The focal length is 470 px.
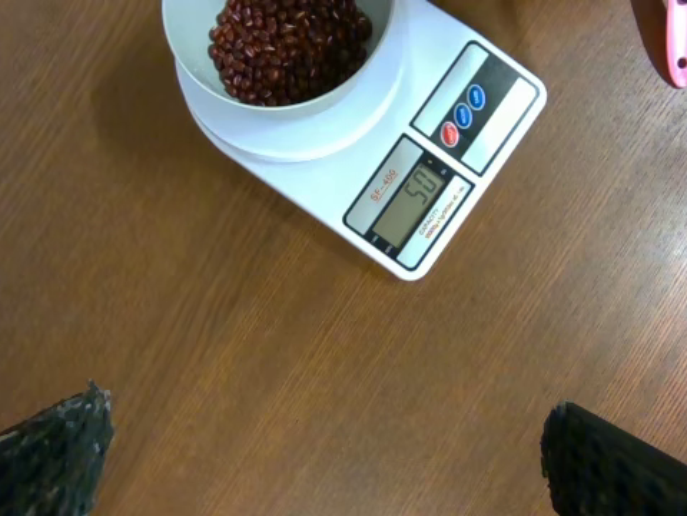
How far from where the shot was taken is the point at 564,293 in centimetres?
29.9

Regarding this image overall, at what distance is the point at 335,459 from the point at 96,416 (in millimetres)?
235

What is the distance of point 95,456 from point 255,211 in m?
0.237

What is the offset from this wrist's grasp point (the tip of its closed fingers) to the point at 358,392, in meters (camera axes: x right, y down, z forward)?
(0.012, 0.053, 0.206)

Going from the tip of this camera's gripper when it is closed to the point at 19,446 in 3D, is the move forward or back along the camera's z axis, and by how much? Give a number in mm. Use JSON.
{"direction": "back", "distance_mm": 26}

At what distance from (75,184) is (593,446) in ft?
1.141

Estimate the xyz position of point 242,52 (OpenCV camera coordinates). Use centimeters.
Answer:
(-5.9, -12.0, 27.0)

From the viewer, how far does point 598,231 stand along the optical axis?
30.1 centimetres

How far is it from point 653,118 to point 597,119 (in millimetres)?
35

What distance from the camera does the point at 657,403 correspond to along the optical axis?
0.290 meters

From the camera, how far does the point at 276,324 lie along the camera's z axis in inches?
12.09

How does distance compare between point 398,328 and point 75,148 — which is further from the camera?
point 75,148

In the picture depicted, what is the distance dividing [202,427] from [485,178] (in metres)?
0.244

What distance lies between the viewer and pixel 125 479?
304mm

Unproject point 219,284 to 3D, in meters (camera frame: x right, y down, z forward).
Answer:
(-0.083, 0.018, 0.312)

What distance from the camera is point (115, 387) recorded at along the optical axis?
31.0 centimetres

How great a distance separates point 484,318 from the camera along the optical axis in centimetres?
30.0

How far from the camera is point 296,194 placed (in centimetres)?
28.9

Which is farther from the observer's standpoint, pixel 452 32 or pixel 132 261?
pixel 132 261

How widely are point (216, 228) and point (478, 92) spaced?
192 mm

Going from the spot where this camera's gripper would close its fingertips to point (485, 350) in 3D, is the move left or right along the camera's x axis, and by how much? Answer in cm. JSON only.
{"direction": "right", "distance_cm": 9.4}

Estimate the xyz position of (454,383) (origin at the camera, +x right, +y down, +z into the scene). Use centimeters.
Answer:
(7.1, 8.0, 29.8)

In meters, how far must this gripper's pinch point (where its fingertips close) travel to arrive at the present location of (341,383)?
0.212

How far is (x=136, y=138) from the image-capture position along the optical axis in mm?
324

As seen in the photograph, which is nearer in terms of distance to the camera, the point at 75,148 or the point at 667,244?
the point at 667,244
